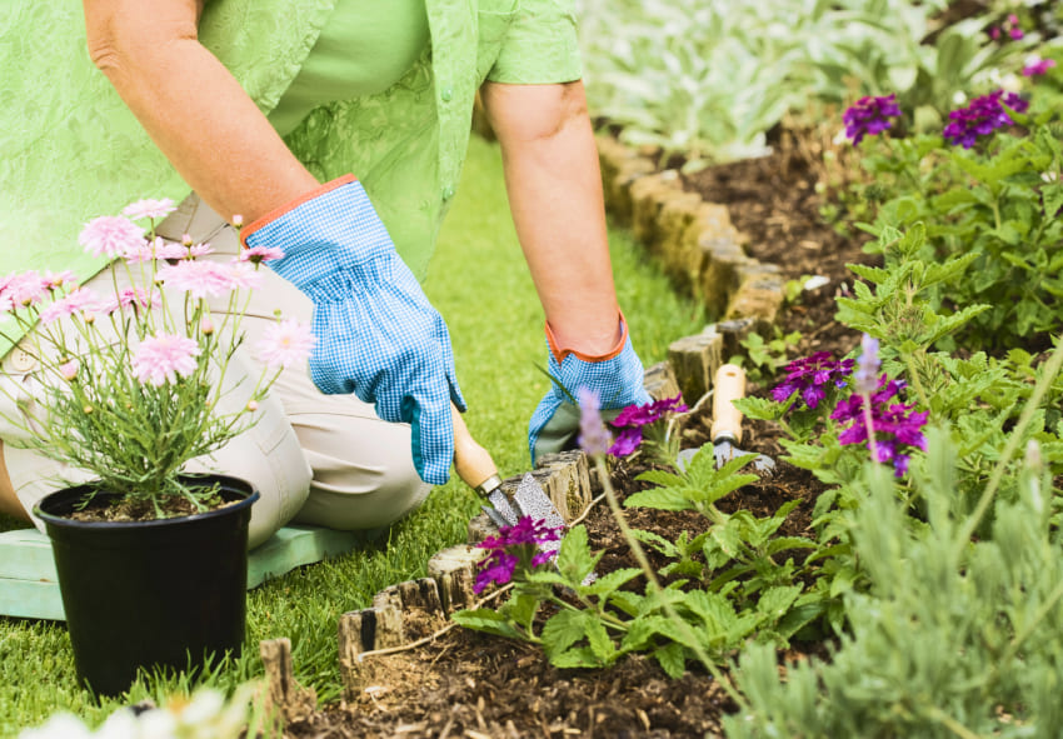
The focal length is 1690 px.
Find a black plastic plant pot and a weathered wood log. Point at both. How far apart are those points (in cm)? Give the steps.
Black plastic plant pot: pixel (151, 585), depth ≈ 119.1 cm
Weathered wood log: pixel (284, 683), depth ≈ 114.0 cm
Difference in the image plane ≈ 11.7 cm
Depth difference = 119.1 - 114.0 = 5.1 cm
Total distance = sqrt(difference in the image plane^2 + depth difference^2) = sqrt(11.7^2 + 5.1^2) = 12.8 cm
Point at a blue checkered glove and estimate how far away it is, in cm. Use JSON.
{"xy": [369, 315], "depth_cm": 126.6}
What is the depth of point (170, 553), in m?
1.182
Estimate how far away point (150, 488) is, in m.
1.218
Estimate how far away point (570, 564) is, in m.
1.150
